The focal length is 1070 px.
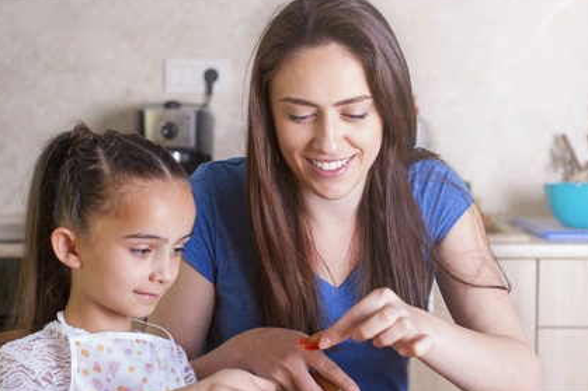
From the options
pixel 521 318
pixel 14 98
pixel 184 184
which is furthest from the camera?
pixel 14 98

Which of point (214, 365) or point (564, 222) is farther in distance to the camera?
point (564, 222)

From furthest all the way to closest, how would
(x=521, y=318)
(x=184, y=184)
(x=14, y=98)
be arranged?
(x=14, y=98) > (x=521, y=318) > (x=184, y=184)

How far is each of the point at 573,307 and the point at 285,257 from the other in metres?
1.48

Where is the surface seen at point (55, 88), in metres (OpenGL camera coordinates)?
(-0.77, 0.35, -3.47)

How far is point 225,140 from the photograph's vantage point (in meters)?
3.45

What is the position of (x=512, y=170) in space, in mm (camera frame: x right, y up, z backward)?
(701, 80, -3474)

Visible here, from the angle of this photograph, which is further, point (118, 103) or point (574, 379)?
point (118, 103)

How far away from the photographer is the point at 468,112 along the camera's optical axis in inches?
137

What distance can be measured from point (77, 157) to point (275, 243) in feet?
1.12

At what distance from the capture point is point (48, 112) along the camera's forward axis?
3467 mm

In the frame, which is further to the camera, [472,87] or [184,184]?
[472,87]

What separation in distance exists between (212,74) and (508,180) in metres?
1.01

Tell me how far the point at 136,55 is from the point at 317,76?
198 cm

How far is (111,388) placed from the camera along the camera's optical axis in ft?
4.78

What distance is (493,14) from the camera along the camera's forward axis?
11.3ft

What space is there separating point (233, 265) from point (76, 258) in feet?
1.09

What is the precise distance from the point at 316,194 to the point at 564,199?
1594 mm

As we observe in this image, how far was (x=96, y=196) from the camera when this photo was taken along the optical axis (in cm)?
148

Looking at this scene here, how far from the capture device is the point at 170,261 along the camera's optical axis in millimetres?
1452

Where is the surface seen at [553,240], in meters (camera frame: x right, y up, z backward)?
(0.71, -0.12, -2.94)

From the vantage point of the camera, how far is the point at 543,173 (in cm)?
347

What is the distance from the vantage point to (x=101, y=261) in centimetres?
145
